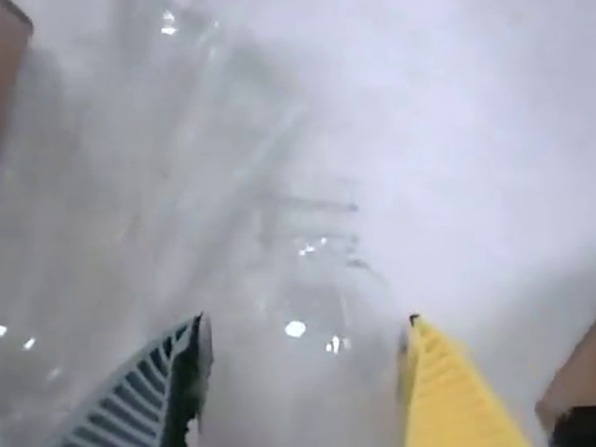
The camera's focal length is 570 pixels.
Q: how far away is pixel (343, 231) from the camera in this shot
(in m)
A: 0.143 metres.
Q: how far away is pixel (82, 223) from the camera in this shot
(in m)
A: 0.144 metres.
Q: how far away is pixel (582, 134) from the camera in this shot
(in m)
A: 0.141 metres.
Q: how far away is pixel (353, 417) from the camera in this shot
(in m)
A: 0.141 metres.
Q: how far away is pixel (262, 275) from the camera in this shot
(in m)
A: 0.143 metres.
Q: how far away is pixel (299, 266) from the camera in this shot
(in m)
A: 0.143 metres.
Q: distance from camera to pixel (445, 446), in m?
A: 0.092 metres.
